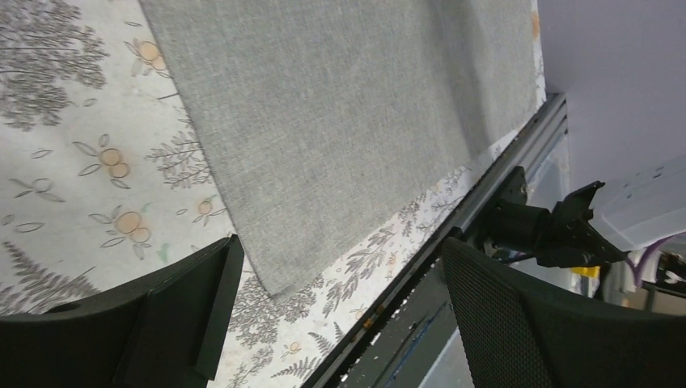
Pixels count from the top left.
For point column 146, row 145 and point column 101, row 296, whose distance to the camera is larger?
Point column 146, row 145.
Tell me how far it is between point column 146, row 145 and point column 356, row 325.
Approx. 238 mm.
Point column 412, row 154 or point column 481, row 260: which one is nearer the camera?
Point column 481, row 260.
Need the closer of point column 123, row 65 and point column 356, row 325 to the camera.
Point column 123, row 65.
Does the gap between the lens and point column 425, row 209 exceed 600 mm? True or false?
False.
